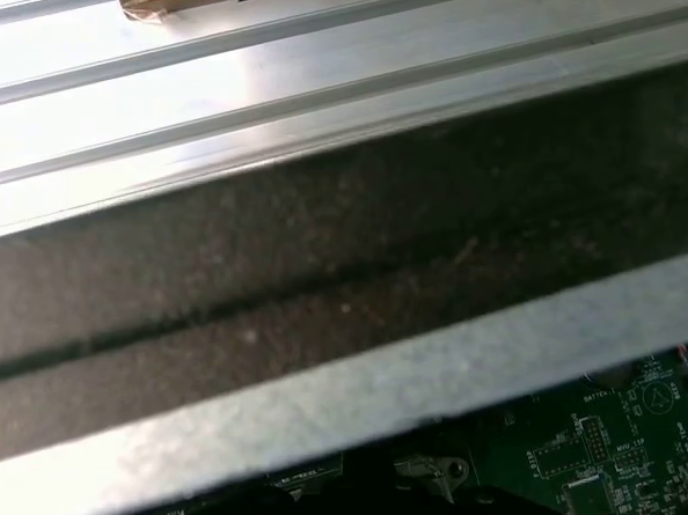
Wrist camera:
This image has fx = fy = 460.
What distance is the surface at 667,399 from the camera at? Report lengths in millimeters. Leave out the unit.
177

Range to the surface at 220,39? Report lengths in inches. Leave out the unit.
8.5

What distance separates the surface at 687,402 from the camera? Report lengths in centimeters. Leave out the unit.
17.7

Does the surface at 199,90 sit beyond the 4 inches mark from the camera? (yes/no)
Yes

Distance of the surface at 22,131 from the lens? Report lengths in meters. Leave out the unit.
0.206

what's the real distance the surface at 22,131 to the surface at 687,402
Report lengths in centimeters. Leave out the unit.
30.4

